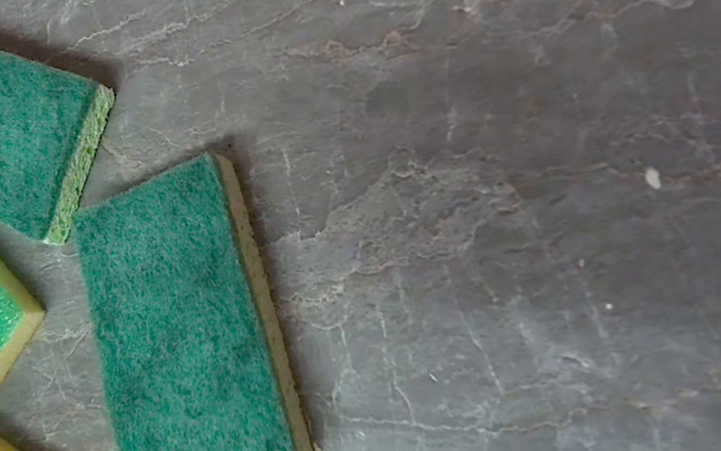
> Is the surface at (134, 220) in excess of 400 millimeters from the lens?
no
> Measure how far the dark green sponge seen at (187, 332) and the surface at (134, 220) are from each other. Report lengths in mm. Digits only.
47
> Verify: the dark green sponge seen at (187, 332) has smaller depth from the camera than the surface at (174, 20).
yes
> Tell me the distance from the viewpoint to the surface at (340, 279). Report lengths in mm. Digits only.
233
